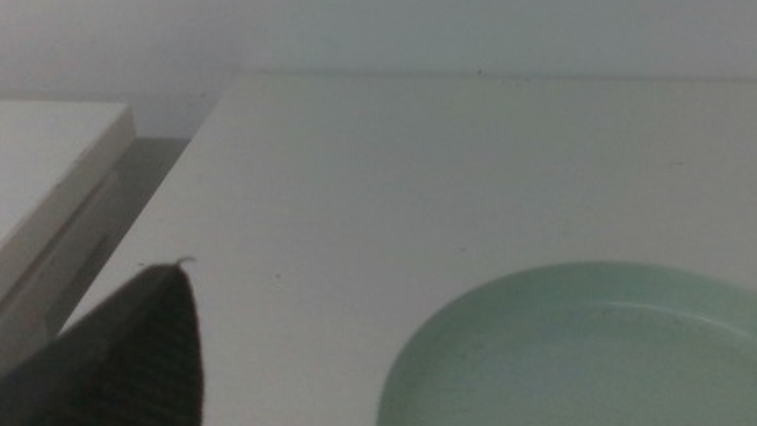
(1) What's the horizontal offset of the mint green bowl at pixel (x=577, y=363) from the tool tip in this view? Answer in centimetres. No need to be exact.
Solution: Right 5 cm
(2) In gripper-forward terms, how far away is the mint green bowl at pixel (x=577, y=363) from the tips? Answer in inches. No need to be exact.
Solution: About 9 in
